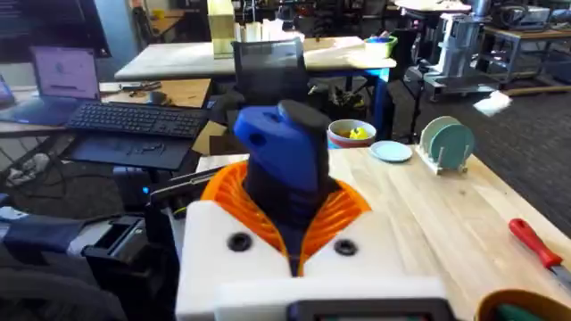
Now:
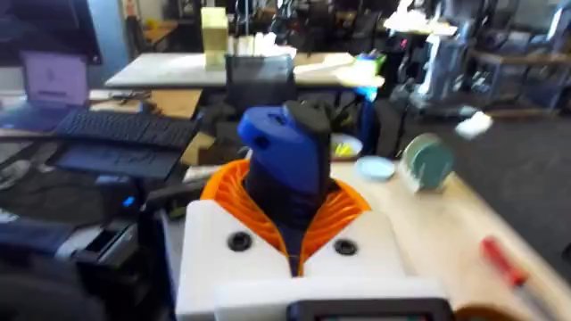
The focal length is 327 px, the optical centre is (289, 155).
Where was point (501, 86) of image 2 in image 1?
[520, 62]
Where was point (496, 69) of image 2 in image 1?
[514, 45]
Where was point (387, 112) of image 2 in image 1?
[402, 93]
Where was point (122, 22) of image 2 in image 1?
[128, 14]
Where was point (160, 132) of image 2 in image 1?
[170, 123]
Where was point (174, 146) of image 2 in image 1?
[184, 136]
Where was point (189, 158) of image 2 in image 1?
[201, 146]
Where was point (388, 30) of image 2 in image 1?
[400, 9]
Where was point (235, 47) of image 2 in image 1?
[242, 34]
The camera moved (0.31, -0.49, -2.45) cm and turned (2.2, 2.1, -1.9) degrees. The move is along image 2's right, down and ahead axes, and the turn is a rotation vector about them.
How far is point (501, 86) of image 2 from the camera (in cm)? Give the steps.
Match in image 1: (520, 62)
Lens distortion: small
Without the rotation = (520, 62) rotated by (-2.2, -2.1, 1.9) degrees = (503, 85)
Parallax in x = 503 - 501 = 2 px, too small to triangulate
Depth by eye: about 443.6 cm
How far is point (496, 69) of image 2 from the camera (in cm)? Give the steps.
Match in image 1: (514, 45)
Lens distortion: small
Without the rotation = (514, 45) rotated by (-2.2, -2.1, 1.9) degrees = (498, 68)
Parallax in x = 498 - 496 = 2 px, too small to triangulate
Depth by eye: about 397.5 cm
